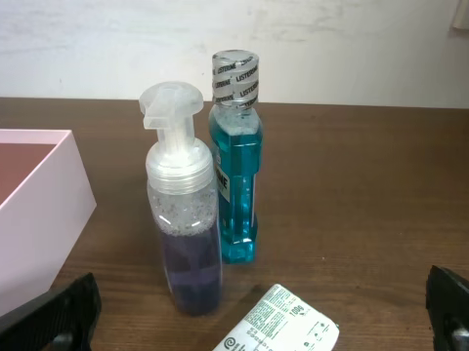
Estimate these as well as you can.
- If the gripper must move away from the foam pump bottle @ (180,170), should it shift right or left in this view?
- right
- To narrow the gap between the foam pump bottle @ (180,170) and the white packet @ (282,326) by nudging only the white packet @ (282,326), which side of the white packet @ (282,326) do you touch, left or right, in the camera's view?
- right
